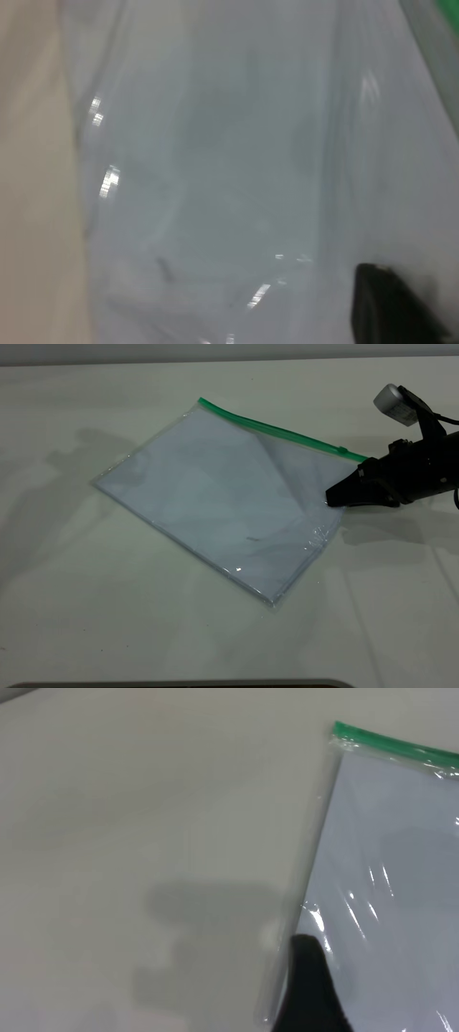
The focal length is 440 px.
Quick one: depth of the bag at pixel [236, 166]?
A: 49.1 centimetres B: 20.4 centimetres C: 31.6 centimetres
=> B: 20.4 centimetres
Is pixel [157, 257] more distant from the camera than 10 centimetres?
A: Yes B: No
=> A: Yes
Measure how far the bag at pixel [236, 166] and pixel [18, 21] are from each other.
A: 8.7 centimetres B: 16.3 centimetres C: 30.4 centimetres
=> C: 30.4 centimetres
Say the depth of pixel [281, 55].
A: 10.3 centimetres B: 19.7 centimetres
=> B: 19.7 centimetres
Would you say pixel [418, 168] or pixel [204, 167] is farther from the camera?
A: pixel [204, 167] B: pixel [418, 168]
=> A: pixel [204, 167]
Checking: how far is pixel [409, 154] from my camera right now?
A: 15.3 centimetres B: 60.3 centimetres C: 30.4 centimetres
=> A: 15.3 centimetres
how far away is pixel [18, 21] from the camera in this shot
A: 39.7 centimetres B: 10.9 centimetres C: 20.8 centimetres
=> A: 39.7 centimetres
